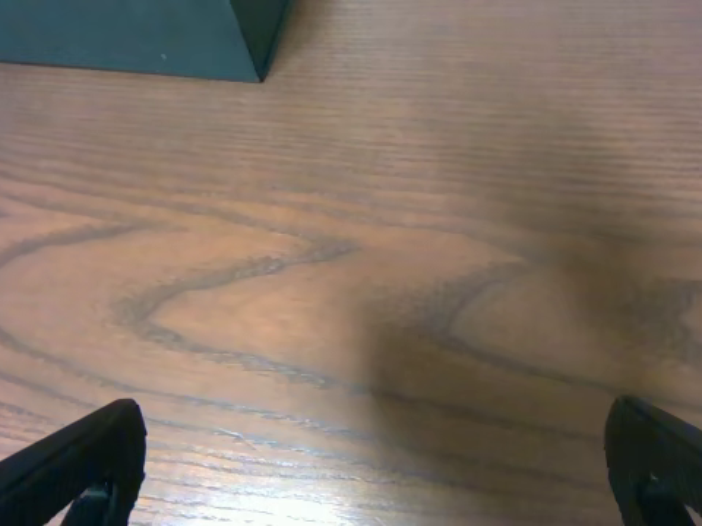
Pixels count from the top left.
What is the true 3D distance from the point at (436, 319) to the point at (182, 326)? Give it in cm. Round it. 12 centimeters
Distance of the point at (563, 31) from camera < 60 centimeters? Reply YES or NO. YES
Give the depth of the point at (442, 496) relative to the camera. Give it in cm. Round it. 18 centimeters
